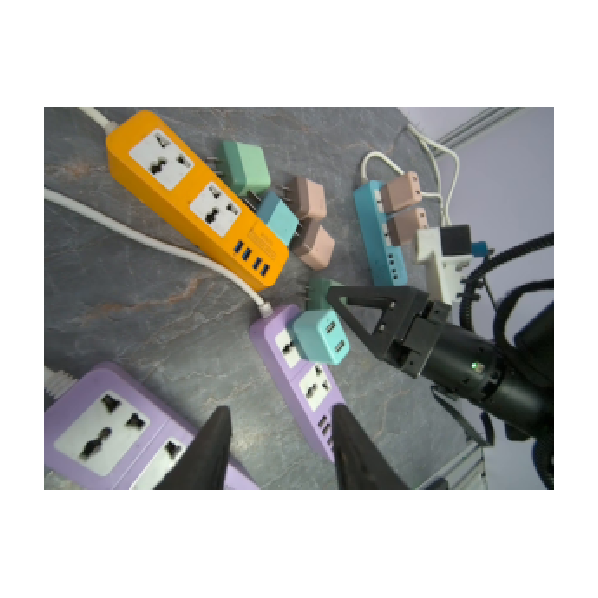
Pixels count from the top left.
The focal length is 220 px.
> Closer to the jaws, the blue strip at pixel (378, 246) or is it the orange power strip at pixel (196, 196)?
the orange power strip
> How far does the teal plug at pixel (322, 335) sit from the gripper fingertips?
90 millimetres
